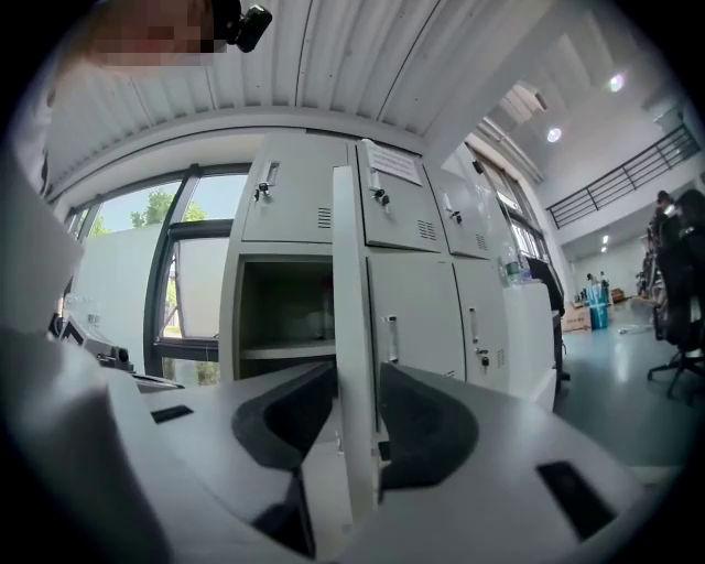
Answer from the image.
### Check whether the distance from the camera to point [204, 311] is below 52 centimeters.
No

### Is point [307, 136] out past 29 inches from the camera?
No

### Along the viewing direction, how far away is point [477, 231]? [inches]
22.1 inches

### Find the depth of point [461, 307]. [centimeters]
43.9 centimeters

